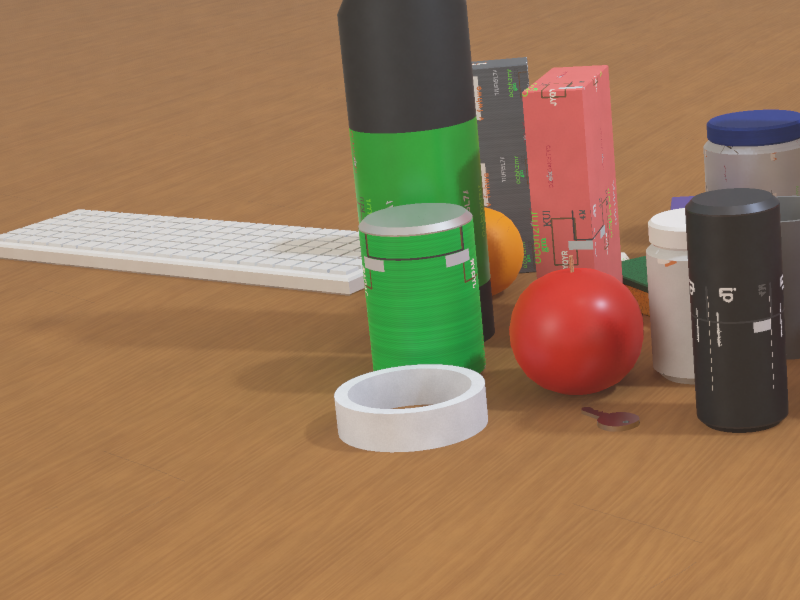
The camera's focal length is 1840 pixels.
(1) Could you figure out which of the point at column 209, row 288 and the can located at column 737, row 309 is farther away? Answer in a sentence.
Solution: My answer is the point at column 209, row 288.
(2) Check which of the keyboard located at column 195, row 250 and the point at column 242, row 473 is farther from the camera. Tell me briefly.
Solution: Looks like the keyboard located at column 195, row 250.
(3) Work out which of the point at column 322, row 175 and the point at column 596, row 359 is closer to the camera. Tell me briefly.
Solution: Looks like the point at column 596, row 359.
(4) I want to know how far the box located at column 572, row 170 is from the camera. Give it in cm. Answer in a sentence.
Solution: The camera is 120.8 cm from the box located at column 572, row 170.
(5) what is distance between the keyboard located at column 195, row 250 and the can located at column 737, row 309
Give it in cm. Tell me briefly.
Solution: ~63.9 cm
(6) Looking at this photo, what's the depth of the point at column 677, row 373? Give it in cm. Tell me briefly.
Solution: Roughly 114.5 cm.
(7) Work out how far the point at column 730, row 294 is from the camera's viewpoint. Give it in cm. Answer in a sentence.
Solution: It's about 103.2 cm away.
